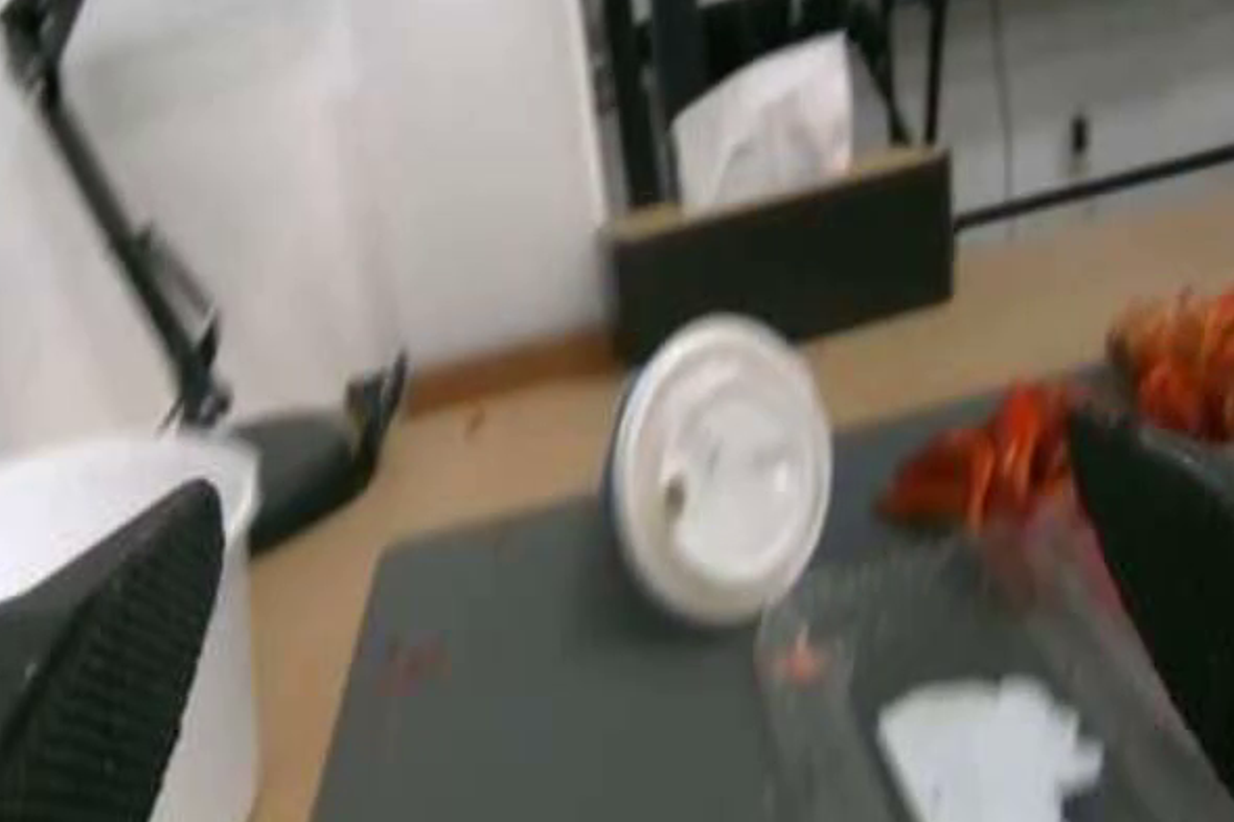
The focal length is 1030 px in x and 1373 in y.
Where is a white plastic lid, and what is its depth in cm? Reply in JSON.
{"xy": [722, 434], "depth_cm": 40.1}
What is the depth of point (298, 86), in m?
0.751
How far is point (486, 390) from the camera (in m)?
0.748
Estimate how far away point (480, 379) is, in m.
0.748
